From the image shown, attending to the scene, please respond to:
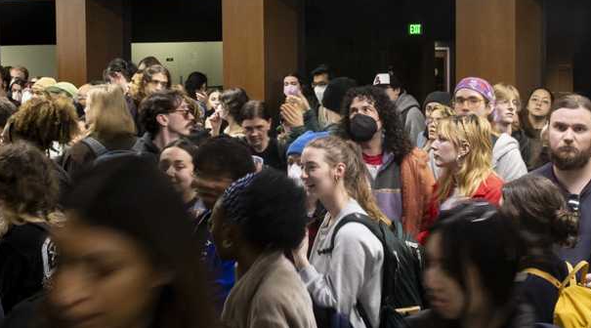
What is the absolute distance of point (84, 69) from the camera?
14899 millimetres

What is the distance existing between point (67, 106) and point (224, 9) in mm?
7745

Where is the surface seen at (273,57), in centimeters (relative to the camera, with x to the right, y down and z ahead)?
(-28, -135, 1299)

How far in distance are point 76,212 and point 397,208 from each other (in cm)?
409

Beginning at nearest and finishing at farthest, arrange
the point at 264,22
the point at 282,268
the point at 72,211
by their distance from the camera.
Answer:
the point at 72,211, the point at 282,268, the point at 264,22

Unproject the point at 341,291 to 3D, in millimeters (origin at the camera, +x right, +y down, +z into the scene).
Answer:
(162, 450, 3630)

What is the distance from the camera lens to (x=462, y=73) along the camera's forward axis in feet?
36.9

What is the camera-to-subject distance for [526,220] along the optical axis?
11.0 feet

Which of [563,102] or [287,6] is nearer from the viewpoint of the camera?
[563,102]

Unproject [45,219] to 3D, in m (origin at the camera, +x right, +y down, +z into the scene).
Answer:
(-0.91, 0.20, 3.77)

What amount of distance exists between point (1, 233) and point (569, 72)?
35.6ft

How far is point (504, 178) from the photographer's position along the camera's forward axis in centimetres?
604

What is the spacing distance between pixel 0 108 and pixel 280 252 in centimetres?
352

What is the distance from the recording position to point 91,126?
19.6ft

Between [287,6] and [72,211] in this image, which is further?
[287,6]

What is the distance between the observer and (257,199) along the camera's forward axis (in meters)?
2.92

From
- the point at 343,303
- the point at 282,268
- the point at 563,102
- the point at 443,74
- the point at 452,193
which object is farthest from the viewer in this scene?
the point at 443,74

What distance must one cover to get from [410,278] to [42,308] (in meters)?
2.54

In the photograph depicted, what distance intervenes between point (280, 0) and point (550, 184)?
9.82m

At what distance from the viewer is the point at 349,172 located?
4.05 m

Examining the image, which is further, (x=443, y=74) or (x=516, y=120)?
(x=443, y=74)

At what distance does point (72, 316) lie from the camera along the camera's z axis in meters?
1.46

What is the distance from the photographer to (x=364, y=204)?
414 cm
